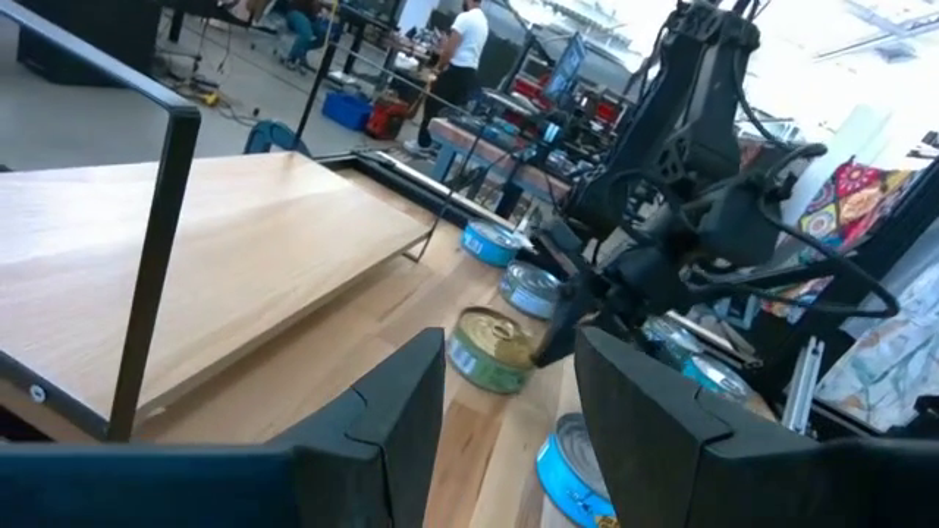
The tin at 490,349 is at a depth of 399 mm.
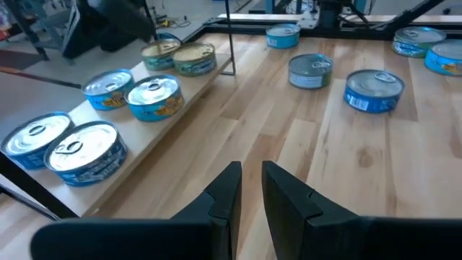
The blue-labelled tin at 85,154 is at a depth of 270 mm.
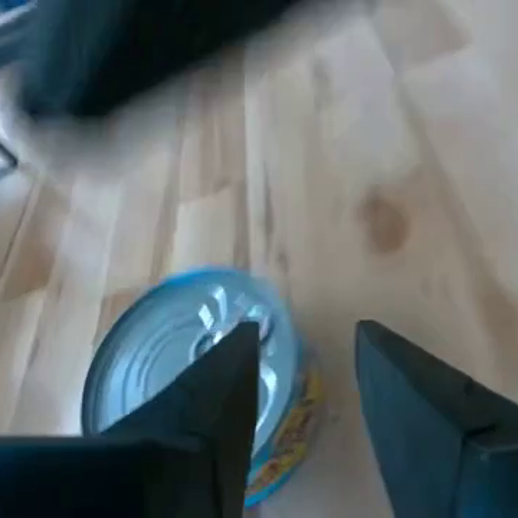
The blue-labelled albacore tuna tin at 189,311 is at a depth of 169 mm.
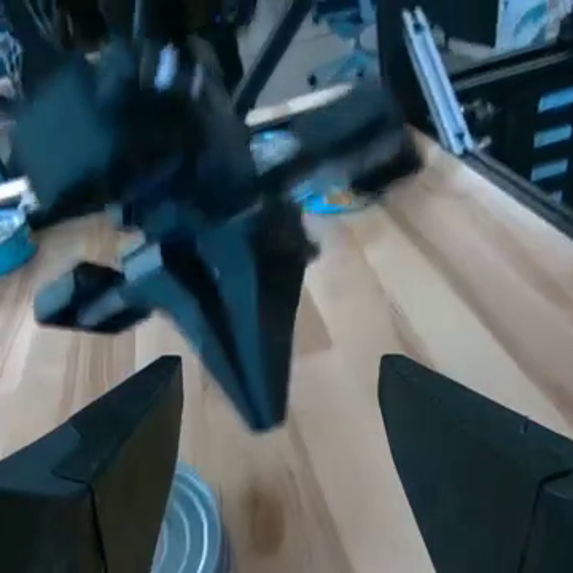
The silver lid at 193,541 is at a depth of 234 mm.
